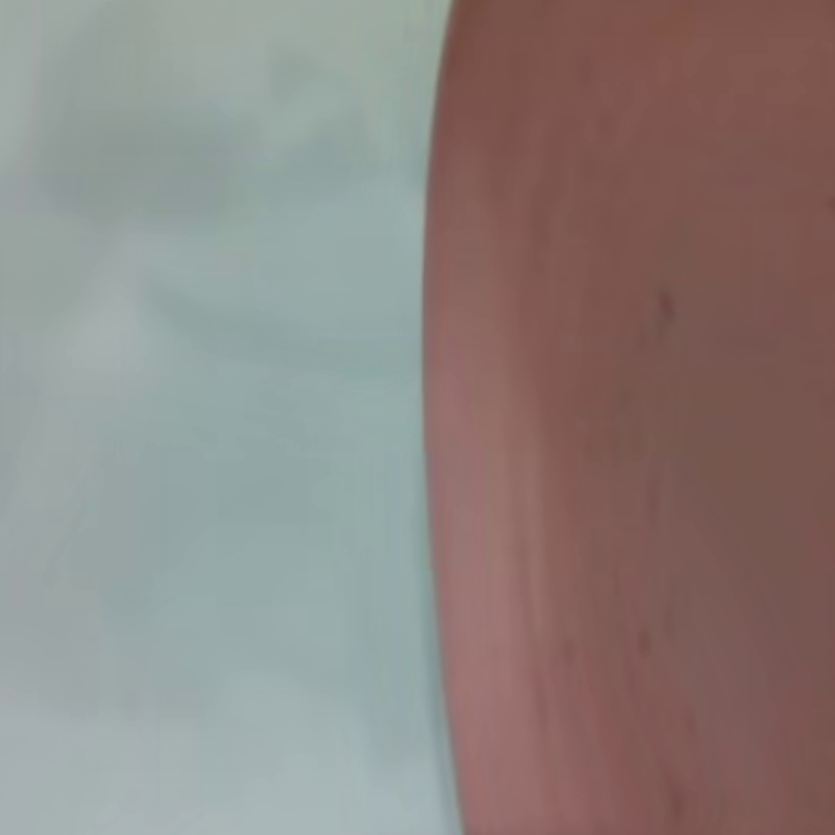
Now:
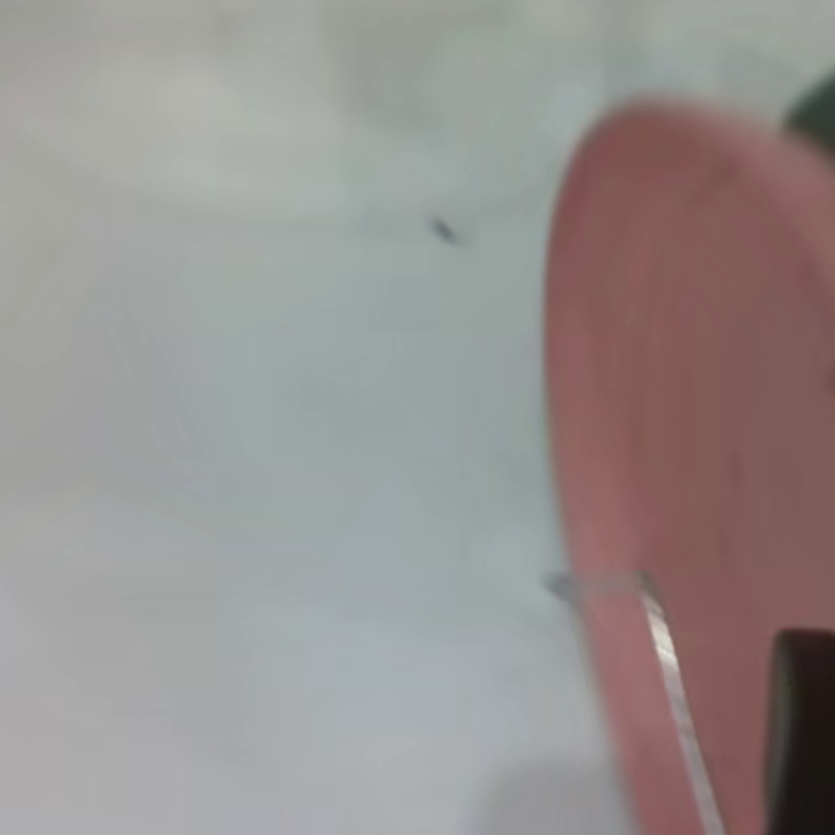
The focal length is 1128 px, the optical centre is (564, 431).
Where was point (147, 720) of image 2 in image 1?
[315, 718]
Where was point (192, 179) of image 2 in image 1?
[299, 235]
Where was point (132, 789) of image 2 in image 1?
[309, 781]
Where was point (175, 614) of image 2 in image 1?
[329, 622]
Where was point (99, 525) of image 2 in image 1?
[251, 547]
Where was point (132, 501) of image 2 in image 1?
[279, 523]
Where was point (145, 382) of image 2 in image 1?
[278, 417]
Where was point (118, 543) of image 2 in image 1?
[270, 562]
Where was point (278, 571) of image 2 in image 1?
[415, 578]
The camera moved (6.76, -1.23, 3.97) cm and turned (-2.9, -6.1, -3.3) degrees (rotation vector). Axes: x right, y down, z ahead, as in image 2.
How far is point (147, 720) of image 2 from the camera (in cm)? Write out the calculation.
Same point in image 1: (315, 718)
Lens distortion: small
Corrected for the turn = (315, 718) rotated by (2.9, 6.1, 3.3) degrees = (427, 642)
Shift in x = 427 − 147 = 280 px
Pixels from centre = 427 − 564 = -137 px
Depth = (focal length × move right − pixels from centre × move ahead) ÷ shift = (1128 × 6.76 − (-137) × 3.97) ÷ 280 = (7625.28 − (-543.89)) ÷ 280 = 8169.17 ÷ 280 = 29.2 cm
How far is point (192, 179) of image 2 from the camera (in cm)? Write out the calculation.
Same point in image 1: (299, 235)
Lens distortion: small
Corrected for the turn = (299, 235) rotated by (2.9, 6.1, 3.3) degrees = (434, 168)
Shift in x = 434 − 192 = 242 px
Pixels from centre = 434 − 564 = -130 px
Depth = (focal length × move right − pixels from centre × move ahead) ÷ shift = (1128 × 6.76 − (-130) × 3.97) ÷ 242 = (7625.28 − (-516.1)) ÷ 242 = 8141.38 ÷ 242 = 33.6 cm
